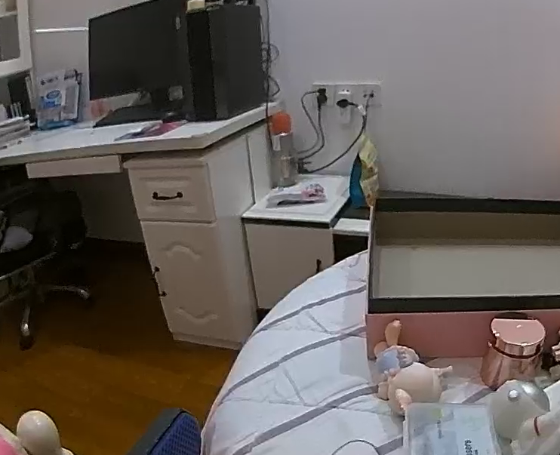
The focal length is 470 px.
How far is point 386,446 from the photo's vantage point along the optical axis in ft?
0.946

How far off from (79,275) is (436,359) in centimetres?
204.2

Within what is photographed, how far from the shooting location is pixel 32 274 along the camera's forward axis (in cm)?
183.8

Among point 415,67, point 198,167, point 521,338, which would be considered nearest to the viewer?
point 521,338

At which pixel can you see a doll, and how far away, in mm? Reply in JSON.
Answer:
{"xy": [412, 376], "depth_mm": 309}

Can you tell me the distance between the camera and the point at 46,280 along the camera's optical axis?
1969 mm

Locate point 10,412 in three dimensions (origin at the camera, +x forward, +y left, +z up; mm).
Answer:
(1347, 985, -591)

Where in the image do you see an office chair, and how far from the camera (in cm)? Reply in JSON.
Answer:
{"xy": [23, 248], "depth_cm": 166.9}

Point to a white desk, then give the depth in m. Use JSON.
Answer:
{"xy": [136, 142], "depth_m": 1.347}

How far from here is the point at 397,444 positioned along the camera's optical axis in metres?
0.289

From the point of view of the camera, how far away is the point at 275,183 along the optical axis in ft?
5.503

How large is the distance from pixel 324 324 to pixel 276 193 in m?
1.168

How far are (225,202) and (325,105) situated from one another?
0.533 meters

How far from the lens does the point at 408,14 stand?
140.3cm

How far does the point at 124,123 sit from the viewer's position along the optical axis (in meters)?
1.717

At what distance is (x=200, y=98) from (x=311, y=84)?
0.426m

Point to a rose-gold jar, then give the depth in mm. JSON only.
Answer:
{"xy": [514, 358], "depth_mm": 306}

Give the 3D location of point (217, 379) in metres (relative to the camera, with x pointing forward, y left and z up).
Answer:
(1.431, 0.213, -0.477)

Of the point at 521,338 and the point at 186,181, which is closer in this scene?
the point at 521,338

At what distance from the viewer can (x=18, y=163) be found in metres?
1.628

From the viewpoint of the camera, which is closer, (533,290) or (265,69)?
(533,290)
